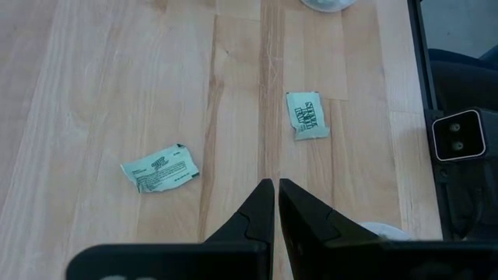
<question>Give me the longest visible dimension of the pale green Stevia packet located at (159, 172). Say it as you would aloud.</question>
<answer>five centimetres</answer>
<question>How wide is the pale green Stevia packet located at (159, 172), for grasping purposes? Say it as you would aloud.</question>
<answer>three centimetres</answer>
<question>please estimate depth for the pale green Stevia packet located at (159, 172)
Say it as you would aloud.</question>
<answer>twenty centimetres</answer>
